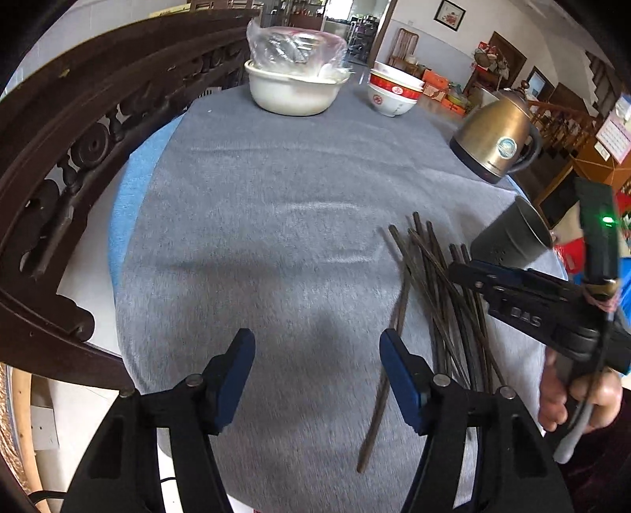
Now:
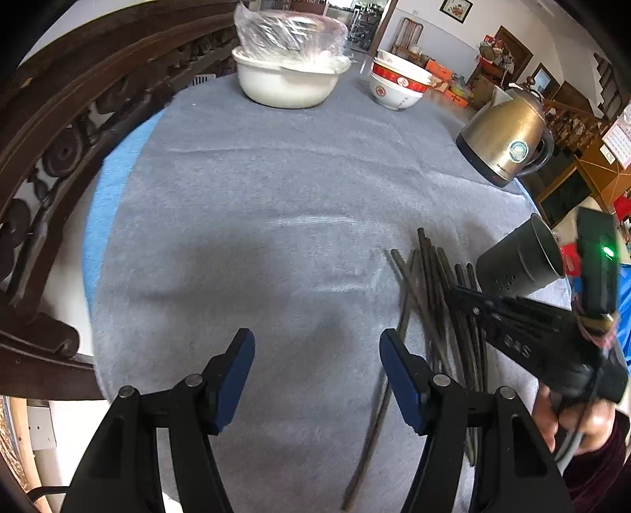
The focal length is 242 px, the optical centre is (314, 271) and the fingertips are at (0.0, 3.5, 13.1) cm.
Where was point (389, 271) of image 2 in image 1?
[390, 247]
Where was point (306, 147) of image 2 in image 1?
[313, 148]
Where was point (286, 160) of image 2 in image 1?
[296, 158]
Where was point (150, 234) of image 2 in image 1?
[176, 216]
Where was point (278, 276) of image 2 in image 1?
[291, 250]
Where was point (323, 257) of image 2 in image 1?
[331, 235]
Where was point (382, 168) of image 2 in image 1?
[380, 165]
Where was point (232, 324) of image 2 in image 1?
[247, 292]
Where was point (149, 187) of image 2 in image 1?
[174, 178]
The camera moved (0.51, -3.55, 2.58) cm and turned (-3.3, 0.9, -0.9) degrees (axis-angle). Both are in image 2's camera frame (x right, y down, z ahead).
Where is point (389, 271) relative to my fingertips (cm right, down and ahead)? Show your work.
Match in image 1: (390, 247)
Lens distortion: small
With the camera's turn undone = (390, 247) rotated by (3.3, -0.9, 0.9) degrees = (387, 234)
Shift in y = 234 - 271 = -37 px
Pixels from centre = 234 - 271 = -37 px
Depth = (focal length * move down - pixels from centre * move ahead) / shift = (242 * (-3.55) - (-37) * 2.58) / (-37) = (-859.1 - (-95.46)) / (-37) = -763.64 / (-37) = 20.6 cm
Right of the camera ≈ 6.6 cm
Down from the camera ≈ 0.0 cm
Offset = (right, down, depth) - fingertips = (6.6, 0.0, 20.6) - (0.0, 3.5, 13.1) = (6.6, -3.5, 7.5) cm
Between the fingers? no
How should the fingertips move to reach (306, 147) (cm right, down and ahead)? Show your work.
Match in image 1: (313, 148)
Lens distortion: too large to triangulate
Estimated depth ≈ 25.8 cm
Right of the camera ≈ -0.9 cm
Down from the camera ≈ -14.5 cm
Offset = (right, down, depth) - fingertips = (-0.9, -14.5, 25.8) - (0.0, 3.5, 13.1) = (-0.9, -18.0, 12.7) cm
Between the fingers? no
